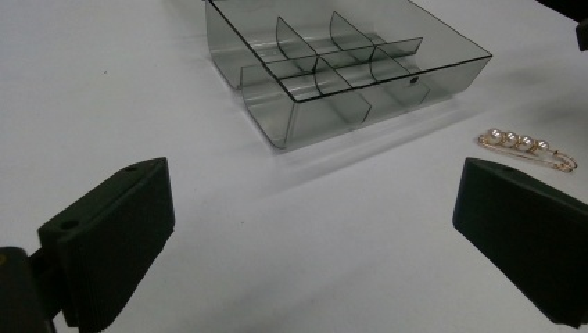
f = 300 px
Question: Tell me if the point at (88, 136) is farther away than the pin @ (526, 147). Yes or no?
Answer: No.

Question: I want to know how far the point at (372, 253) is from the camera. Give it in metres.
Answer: Around 0.156 m.

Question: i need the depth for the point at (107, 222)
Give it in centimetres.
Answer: Around 6.2 cm.

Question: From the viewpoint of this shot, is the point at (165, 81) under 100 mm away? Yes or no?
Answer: No.

